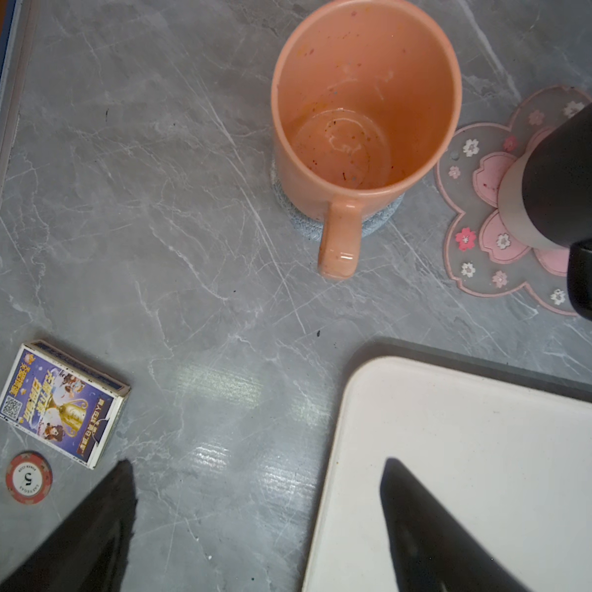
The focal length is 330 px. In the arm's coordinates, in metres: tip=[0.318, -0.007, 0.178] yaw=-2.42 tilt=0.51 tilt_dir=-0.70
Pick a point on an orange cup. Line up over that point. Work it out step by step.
Orange cup: at (367, 75)
Where the gripper would land: (273, 368)
Offset right in the picture ≈ 0.061 m
Offset up in the picture ≈ 0.178 m
Picture right, in the arm's axes = (cos(yaw), sin(yaw)) = (cos(-2.42), sin(-2.42)) = (-0.751, -0.661)
Picture up, in the arm's axes = (-sin(yaw), cos(yaw)) = (0.661, -0.751)
Move = offset right × picture right + offset up × picture up = 0.061 × (-0.751, -0.661) + 0.178 × (0.661, -0.751) = (0.072, -0.174) m
Target = tip + move = (0.318, -0.007) + (0.072, -0.174) = (0.390, -0.181) m
Length of the move = √(0.072² + (-0.174)²) = 0.188 m
Lined up already (within 0.02 m)? 0.188 ≥ 0.02, so no
